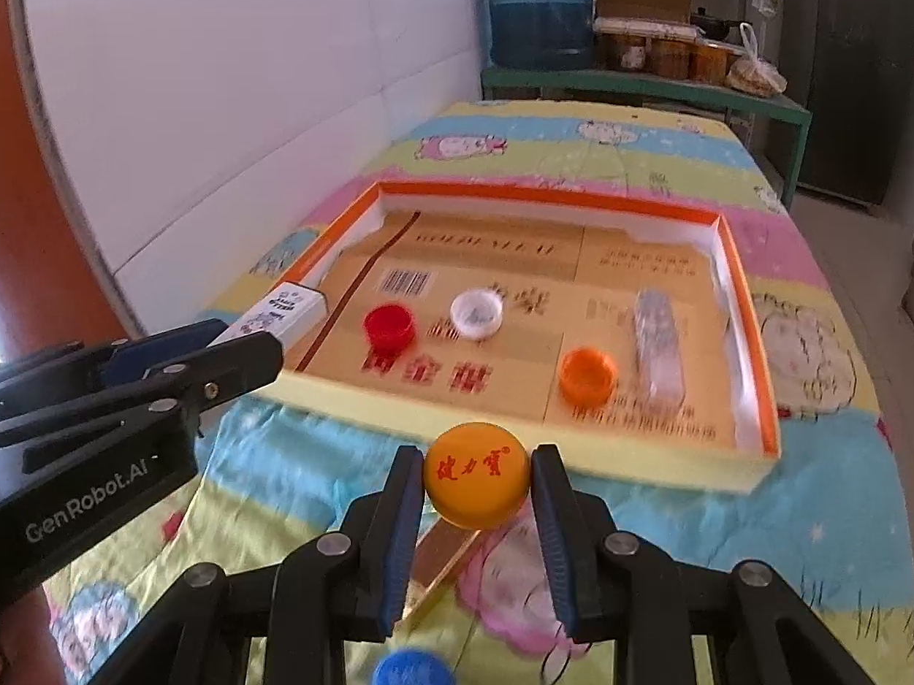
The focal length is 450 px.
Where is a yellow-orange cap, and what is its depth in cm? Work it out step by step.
Location: (476, 473)
Endpoints: (476, 422), (476, 532)
Span in the image = 532 - 422 = 110 px
Real span ≈ 3.1 cm
Depth = focal length × real span / span in the image = 450 × 3.1 / 110 = 12.7 cm
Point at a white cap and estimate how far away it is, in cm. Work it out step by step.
Location: (476, 313)
Endpoints: (448, 314), (503, 314)
Span in the image = 503 - 448 = 55 px
Real span ≈ 3.3 cm
Depth = focal length × real span / span in the image = 450 × 3.3 / 55 = 27.0 cm
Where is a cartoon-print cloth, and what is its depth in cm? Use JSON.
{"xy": [812, 525], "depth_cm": 16.4}
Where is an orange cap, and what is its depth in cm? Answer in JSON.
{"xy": [587, 374], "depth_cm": 23.7}
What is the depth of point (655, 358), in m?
0.23
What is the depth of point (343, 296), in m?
0.31
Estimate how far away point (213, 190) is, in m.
0.32
